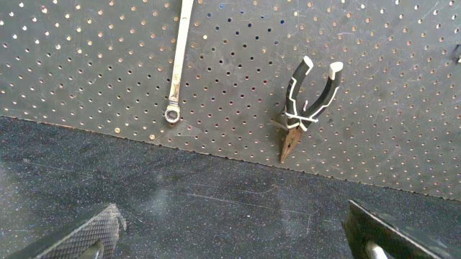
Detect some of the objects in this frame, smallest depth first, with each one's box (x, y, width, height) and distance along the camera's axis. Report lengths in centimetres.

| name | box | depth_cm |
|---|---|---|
| black and white pliers | [281, 55, 63, 107] | 31.1 |
| black metal pegboard | [0, 0, 461, 199] | 31.4 |
| silver wrench | [164, 0, 30, 123] | 34.3 |

